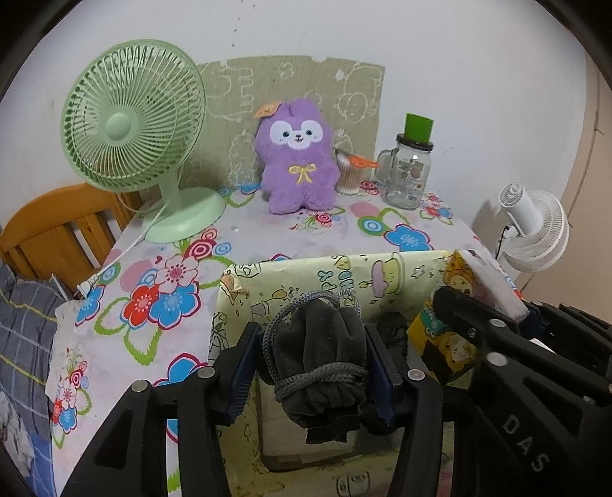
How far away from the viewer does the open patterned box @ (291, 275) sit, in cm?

17.4 cm.

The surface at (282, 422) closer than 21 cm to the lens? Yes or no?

Yes.

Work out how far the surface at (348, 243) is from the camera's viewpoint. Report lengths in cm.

34.9 cm.

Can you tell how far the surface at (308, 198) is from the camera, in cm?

38.7 cm.

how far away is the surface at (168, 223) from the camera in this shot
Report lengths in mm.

345 mm.

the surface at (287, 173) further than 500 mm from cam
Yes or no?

No.

